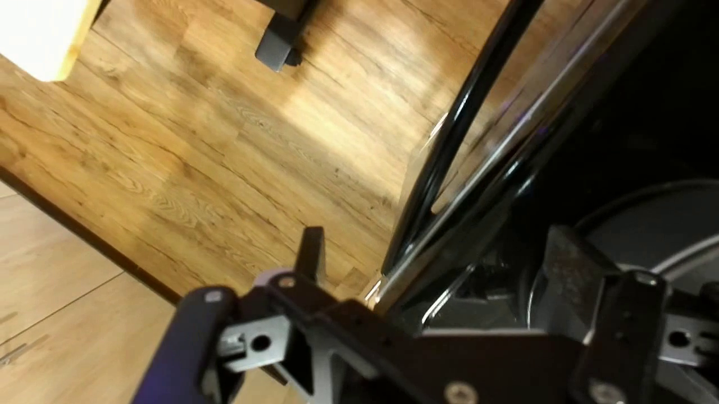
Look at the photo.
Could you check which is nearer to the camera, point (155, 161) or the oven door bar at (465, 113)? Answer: The oven door bar at (465, 113)
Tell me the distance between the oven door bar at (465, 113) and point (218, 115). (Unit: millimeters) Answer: 1046 mm
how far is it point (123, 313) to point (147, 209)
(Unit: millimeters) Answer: 337 mm
